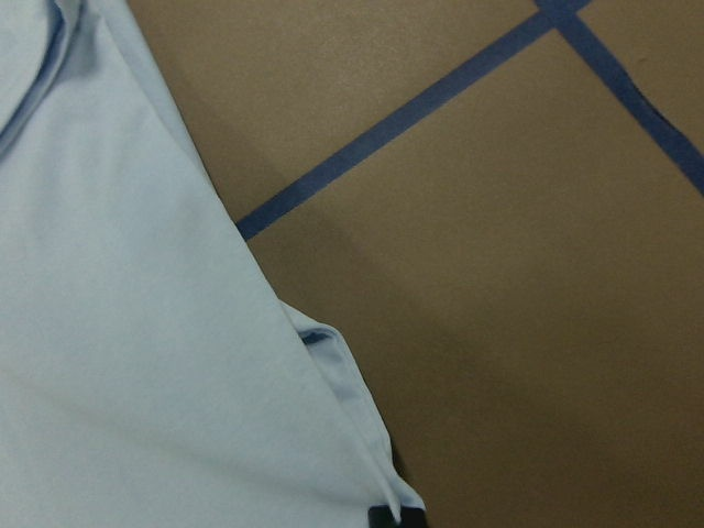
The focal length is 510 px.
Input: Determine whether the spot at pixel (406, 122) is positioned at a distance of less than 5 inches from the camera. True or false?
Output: False.
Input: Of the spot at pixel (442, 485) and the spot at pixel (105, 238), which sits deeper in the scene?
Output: spot at pixel (105, 238)
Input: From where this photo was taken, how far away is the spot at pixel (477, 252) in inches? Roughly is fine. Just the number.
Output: 8
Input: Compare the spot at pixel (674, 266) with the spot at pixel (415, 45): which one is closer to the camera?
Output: spot at pixel (674, 266)
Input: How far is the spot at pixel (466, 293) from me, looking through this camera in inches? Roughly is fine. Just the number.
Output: 8
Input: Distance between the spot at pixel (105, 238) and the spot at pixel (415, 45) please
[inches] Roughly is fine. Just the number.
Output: 6
